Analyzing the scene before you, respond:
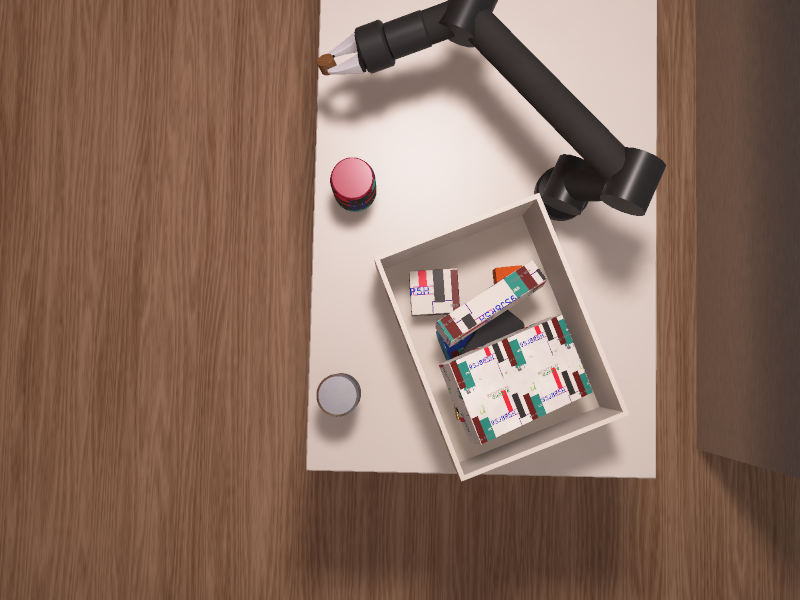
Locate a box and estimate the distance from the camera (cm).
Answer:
(490, 303), 148.8 cm

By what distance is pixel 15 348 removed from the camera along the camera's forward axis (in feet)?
7.665

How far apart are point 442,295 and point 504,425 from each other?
0.868 feet

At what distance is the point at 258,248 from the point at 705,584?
1494 millimetres

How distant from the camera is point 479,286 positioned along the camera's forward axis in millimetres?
1621

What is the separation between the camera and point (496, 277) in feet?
5.164

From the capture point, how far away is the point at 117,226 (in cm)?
236.1

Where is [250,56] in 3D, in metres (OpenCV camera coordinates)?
(-0.413, -0.673, 2.397)

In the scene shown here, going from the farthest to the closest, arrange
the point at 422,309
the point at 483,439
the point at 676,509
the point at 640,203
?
the point at 676,509
the point at 422,309
the point at 483,439
the point at 640,203

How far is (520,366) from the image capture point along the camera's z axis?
4.855ft

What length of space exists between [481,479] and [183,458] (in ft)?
2.619

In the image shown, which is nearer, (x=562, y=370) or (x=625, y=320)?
(x=562, y=370)

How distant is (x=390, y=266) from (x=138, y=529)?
1.174 meters

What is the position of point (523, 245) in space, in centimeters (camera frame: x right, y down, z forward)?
(23.2, -10.2, 162.7)

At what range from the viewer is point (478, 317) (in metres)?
1.480

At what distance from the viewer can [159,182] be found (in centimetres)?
237.0

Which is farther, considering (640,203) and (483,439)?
(483,439)

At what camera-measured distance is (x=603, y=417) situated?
146.2 cm
